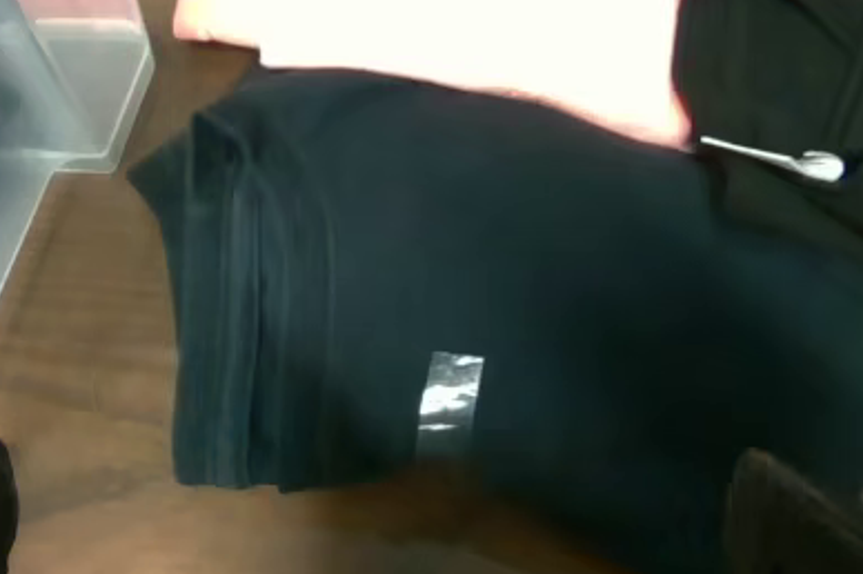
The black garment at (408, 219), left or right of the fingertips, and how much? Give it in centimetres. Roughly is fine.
Right: 1 centimeter
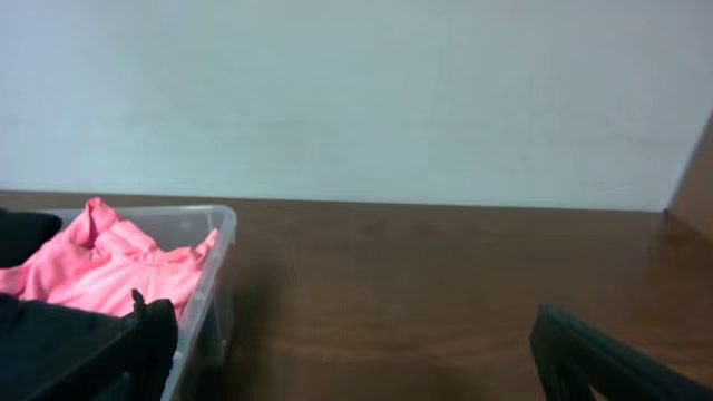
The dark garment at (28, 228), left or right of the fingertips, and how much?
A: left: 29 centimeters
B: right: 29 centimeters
A
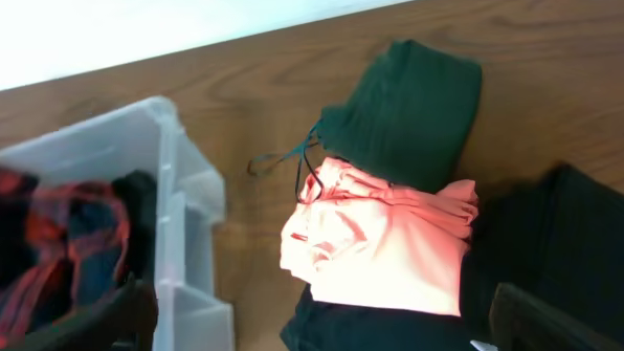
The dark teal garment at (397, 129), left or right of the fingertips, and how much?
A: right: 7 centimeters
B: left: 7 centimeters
A
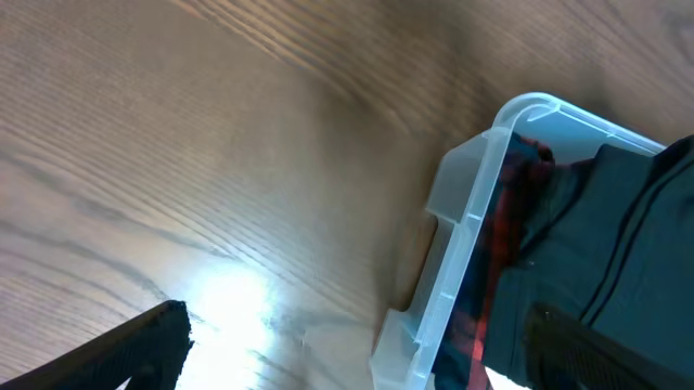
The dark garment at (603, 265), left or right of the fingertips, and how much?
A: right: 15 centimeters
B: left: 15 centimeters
A
